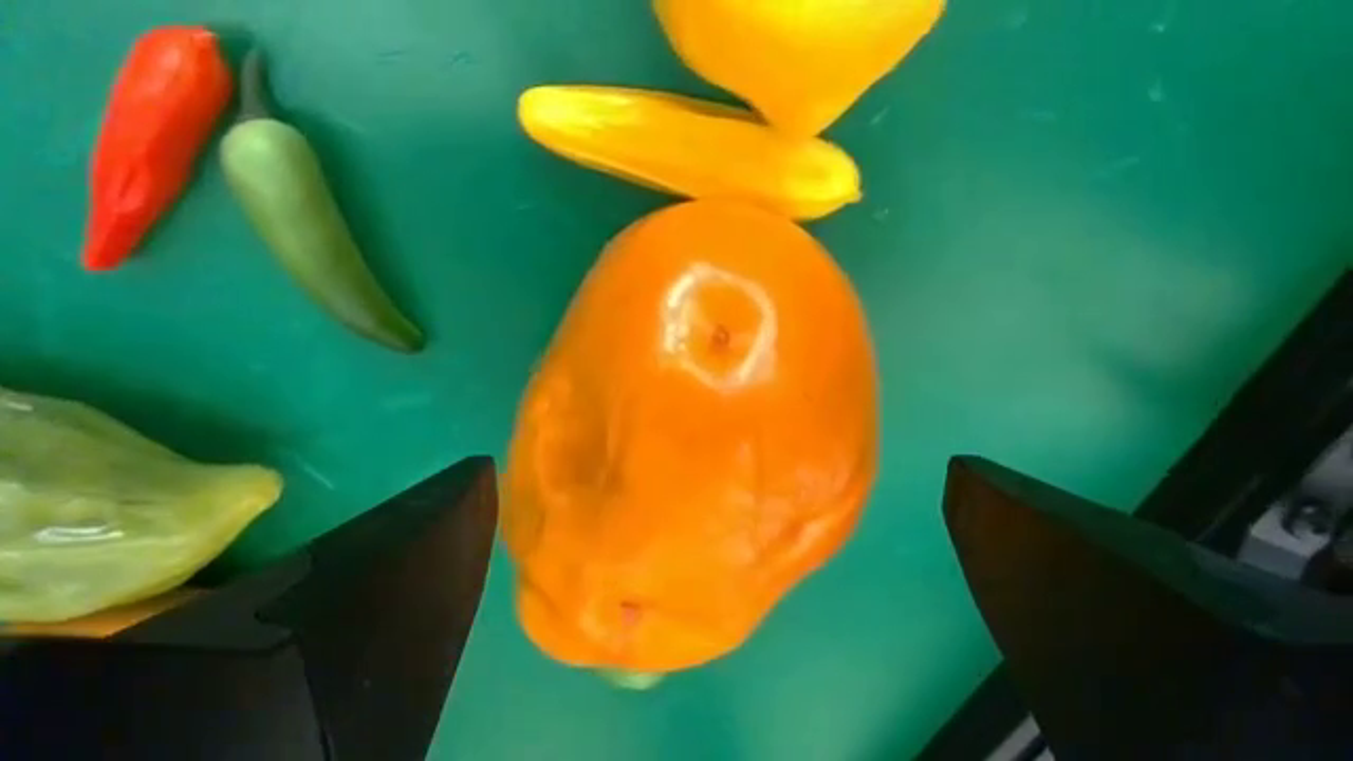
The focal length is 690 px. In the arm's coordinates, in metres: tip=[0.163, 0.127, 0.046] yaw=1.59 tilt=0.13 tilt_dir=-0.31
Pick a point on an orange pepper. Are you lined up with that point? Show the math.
Orange pepper: pixel (694, 432)
Spot straight below the gripper: (739, 492)
Error right in the picture ≈ -0.007 m
Error up in the picture ≈ 0.011 m
Picture right, in the arm's axes = (cos(yaw), sin(yaw)) = (cos(1.59), sin(1.59)) = (-0.019, 1.000)
Picture up, in the arm's axes = (-sin(yaw), cos(yaw)) = (-1.000, -0.019)
Move = error right × picture right + error up × picture up = -0.007 × (-0.019, 1.000) + 0.011 × (-1.000, -0.019) = (-0.011, -0.007) m
New position = tip + move = (0.163, 0.127) + (-0.011, -0.007) = (0.152, 0.120) m
Distance to move = √((-0.011)² + (-0.007)²) = 0.013 m
Lined up (within 0.02 m)? 0.013 < 0.02, so yes
